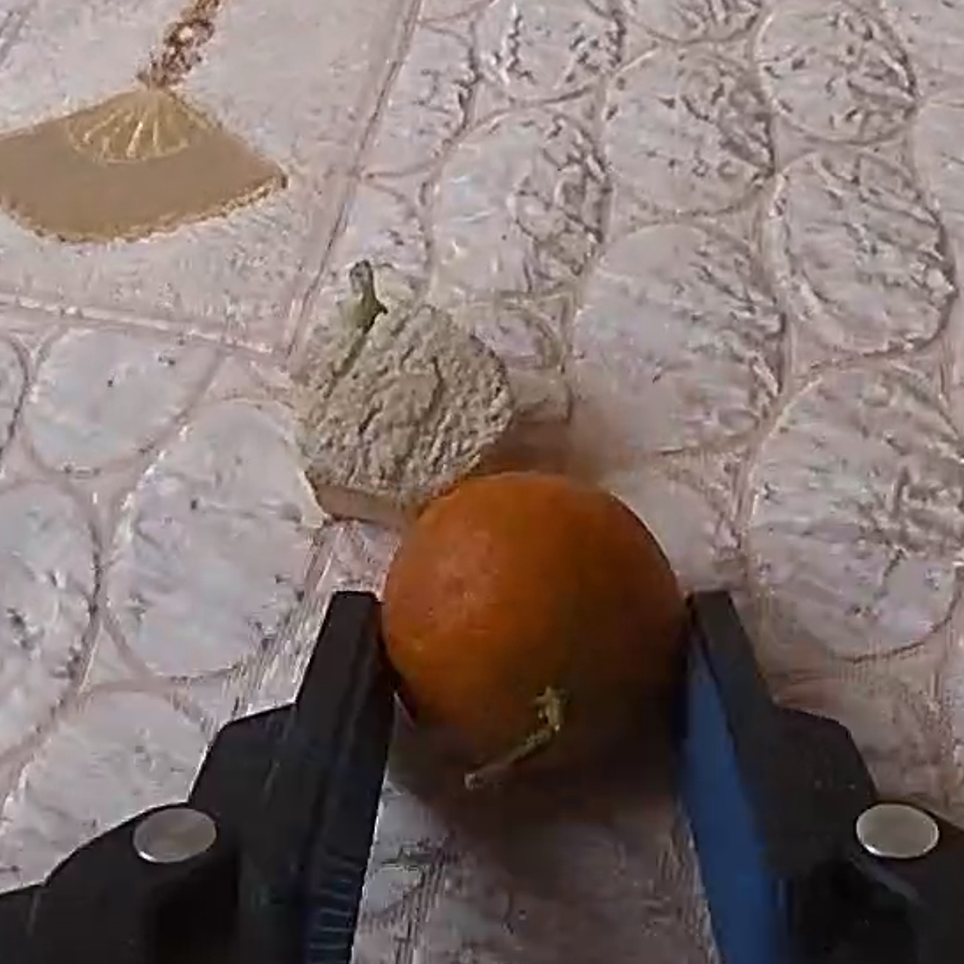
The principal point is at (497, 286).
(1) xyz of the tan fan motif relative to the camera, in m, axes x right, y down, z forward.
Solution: (-0.071, -0.037, 0.197)
